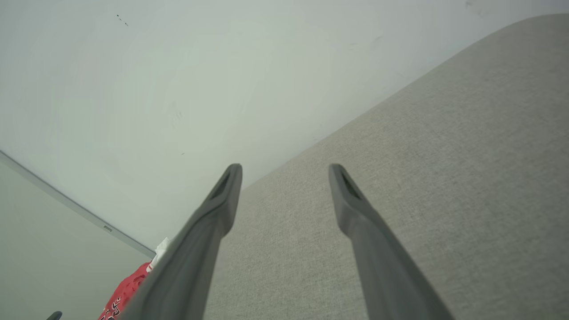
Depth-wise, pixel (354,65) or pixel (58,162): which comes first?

Pixel (354,65).

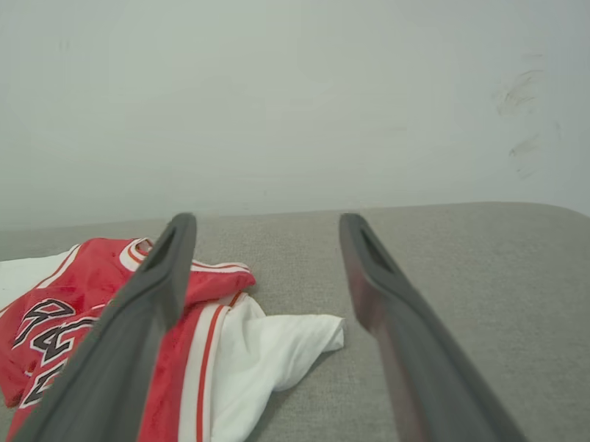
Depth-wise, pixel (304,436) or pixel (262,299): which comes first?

Pixel (304,436).

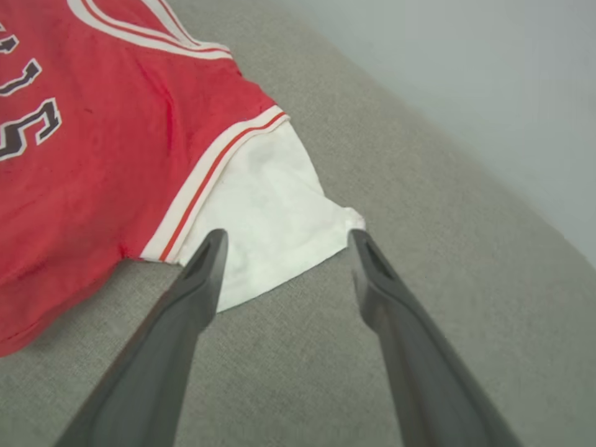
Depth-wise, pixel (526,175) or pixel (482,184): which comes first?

Pixel (482,184).

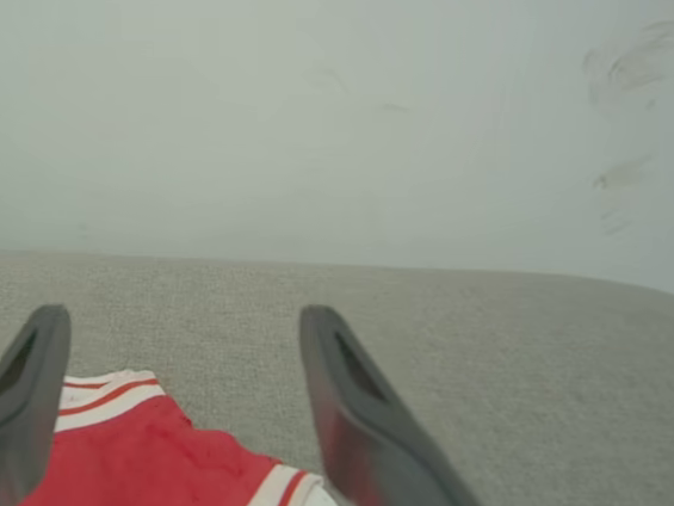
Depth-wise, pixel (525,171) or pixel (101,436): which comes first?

Pixel (101,436).

